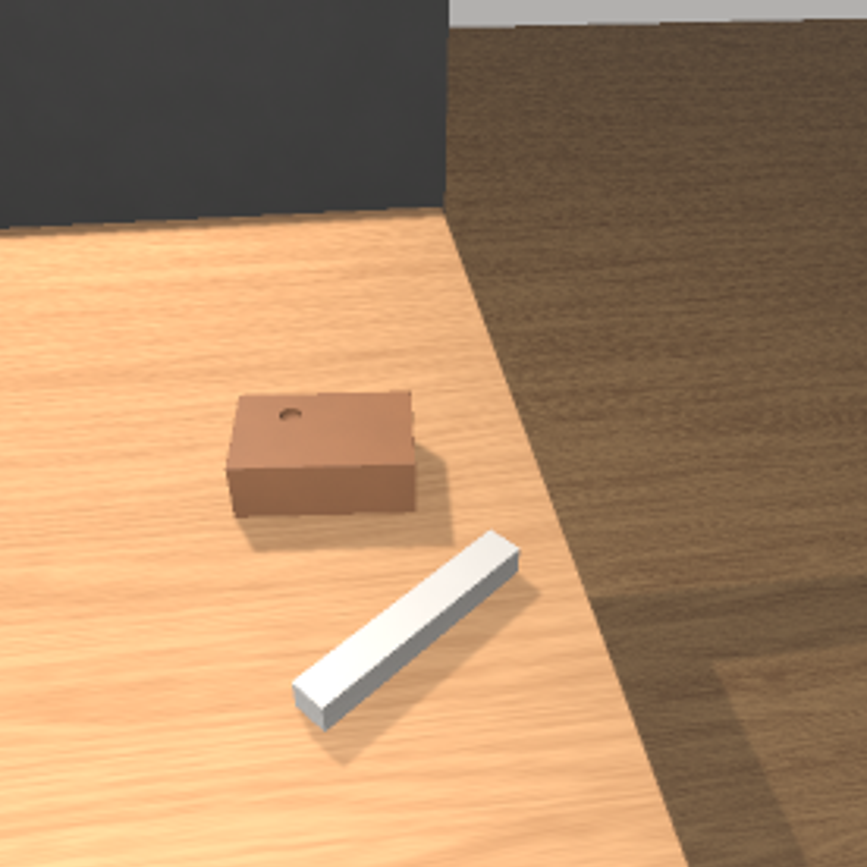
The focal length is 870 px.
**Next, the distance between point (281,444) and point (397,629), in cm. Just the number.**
17.5

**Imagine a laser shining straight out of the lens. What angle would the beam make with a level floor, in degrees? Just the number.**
38

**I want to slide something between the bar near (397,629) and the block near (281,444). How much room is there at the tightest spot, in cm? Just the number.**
6.6

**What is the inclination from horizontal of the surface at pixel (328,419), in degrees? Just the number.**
0

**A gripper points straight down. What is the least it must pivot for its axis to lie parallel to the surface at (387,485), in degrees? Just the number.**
0

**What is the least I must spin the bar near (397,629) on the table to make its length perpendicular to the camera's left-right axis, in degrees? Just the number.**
43

